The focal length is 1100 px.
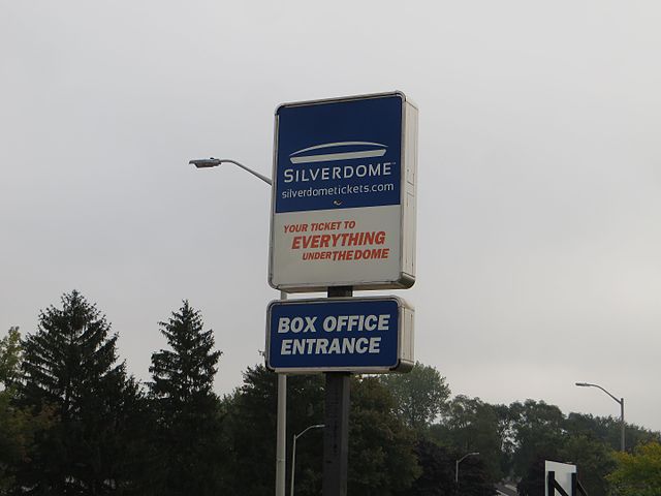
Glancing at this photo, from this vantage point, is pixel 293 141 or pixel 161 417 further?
pixel 161 417

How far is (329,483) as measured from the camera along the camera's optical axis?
10773 millimetres

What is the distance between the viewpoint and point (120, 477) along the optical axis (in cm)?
6362

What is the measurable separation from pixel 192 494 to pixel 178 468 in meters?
1.90

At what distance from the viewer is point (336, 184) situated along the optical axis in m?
11.5

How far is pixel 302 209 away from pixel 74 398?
2192 inches

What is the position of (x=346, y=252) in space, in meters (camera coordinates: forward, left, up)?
(11.37, -0.16, -0.05)

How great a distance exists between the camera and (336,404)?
36.2 feet

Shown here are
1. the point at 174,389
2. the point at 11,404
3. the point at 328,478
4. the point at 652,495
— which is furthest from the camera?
the point at 174,389

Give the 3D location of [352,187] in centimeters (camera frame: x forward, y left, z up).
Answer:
(1145, -23, 63)

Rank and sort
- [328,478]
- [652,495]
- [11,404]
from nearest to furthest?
1. [328,478]
2. [652,495]
3. [11,404]

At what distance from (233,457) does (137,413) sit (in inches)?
461

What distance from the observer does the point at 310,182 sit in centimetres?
1166

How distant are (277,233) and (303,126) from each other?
3.91 feet

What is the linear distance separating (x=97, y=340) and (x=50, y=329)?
2.83 metres

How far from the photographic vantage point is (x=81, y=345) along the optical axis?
65125 mm

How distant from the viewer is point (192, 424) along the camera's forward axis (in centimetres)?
7262

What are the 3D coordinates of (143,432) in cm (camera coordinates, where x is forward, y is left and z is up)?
(6738, 1143, -1124)

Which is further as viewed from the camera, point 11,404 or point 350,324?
point 11,404

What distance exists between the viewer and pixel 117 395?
215 ft

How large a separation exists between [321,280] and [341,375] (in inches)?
39.7

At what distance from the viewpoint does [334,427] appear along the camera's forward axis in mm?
10891

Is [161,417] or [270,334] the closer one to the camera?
[270,334]
